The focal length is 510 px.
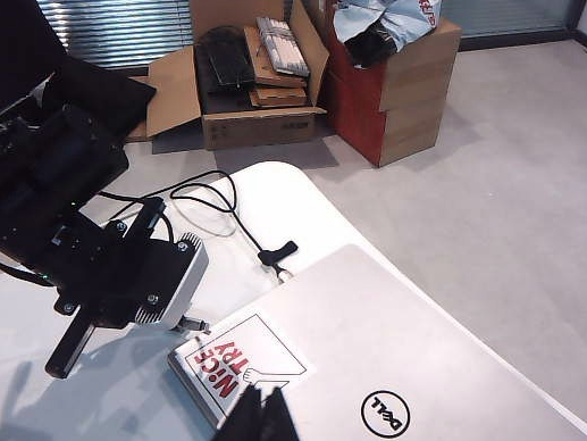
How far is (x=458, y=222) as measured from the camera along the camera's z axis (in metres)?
1.632

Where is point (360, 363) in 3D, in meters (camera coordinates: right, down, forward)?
(0.060, 0.127, 0.462)

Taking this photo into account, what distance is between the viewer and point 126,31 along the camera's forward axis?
2117 millimetres

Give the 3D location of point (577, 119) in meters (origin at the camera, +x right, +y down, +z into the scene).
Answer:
(1.180, -0.418, 2.103)

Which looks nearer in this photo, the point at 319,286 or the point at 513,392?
the point at 513,392

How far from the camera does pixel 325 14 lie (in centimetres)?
185.9

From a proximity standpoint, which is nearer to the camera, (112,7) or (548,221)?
(548,221)

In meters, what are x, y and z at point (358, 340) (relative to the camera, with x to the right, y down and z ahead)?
(0.060, 0.111, 0.480)

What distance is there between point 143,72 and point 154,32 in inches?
7.08

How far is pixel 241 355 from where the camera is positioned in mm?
467

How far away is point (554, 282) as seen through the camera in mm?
1453

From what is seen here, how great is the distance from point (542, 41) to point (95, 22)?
2180 millimetres

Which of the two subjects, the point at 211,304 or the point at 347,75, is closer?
the point at 211,304

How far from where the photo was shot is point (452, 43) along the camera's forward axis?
1631 millimetres

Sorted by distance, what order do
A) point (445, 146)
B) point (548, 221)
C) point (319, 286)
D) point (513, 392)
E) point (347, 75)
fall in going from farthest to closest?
point (445, 146)
point (347, 75)
point (548, 221)
point (319, 286)
point (513, 392)

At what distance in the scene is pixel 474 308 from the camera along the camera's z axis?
1.384 m

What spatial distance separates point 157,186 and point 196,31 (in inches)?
31.52

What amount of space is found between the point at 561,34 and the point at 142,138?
7.297 ft

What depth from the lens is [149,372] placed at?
1.568ft

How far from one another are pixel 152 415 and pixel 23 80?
1.270 meters

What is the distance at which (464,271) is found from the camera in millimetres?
1480

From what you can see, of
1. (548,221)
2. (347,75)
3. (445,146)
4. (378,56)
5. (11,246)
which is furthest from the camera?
(445,146)

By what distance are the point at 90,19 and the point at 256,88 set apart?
2.487 feet
